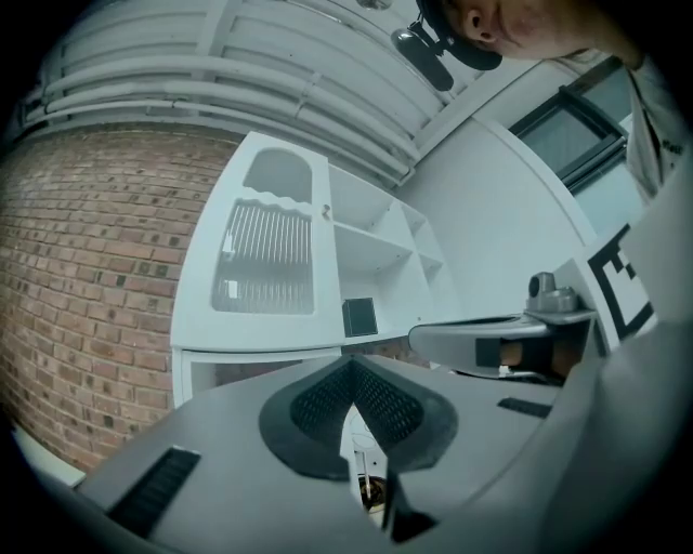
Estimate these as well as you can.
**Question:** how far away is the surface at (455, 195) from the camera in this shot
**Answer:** 41.6 in.

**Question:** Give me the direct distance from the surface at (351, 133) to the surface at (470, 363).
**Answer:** 52.4 in.

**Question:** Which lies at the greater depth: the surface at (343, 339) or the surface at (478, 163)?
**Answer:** The surface at (478, 163).

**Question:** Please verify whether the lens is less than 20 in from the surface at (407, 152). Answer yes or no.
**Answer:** No.

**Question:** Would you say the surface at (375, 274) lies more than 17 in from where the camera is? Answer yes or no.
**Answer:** Yes.

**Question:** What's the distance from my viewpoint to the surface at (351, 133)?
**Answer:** 36.1 in.

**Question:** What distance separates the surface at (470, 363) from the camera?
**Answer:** 3.3 in.

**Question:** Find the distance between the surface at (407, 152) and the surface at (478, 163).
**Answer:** 21.6 in.

